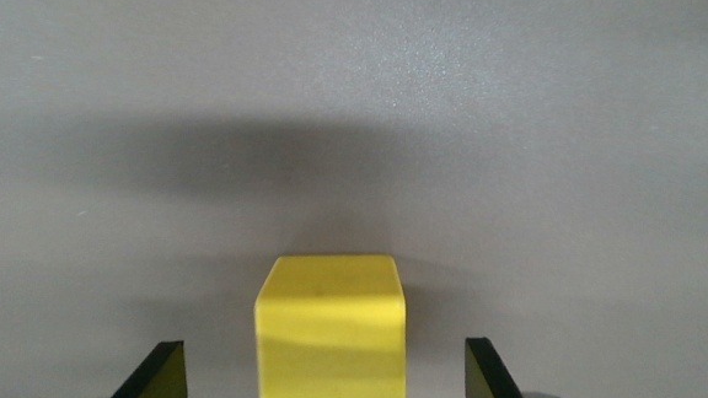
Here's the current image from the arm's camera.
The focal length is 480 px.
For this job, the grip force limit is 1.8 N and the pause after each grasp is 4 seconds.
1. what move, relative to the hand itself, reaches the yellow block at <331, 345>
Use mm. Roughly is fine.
Right by 2 mm; up by 6 mm; back by 10 mm
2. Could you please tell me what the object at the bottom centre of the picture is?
A yellow block
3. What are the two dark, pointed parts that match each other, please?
The gripper's fingertips
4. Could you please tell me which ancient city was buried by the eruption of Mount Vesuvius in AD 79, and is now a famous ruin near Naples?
Pompeii was buried by that eruption.
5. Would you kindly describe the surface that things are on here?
It is a plain grey surface with a few soft shadows.
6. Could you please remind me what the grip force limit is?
1.8 N
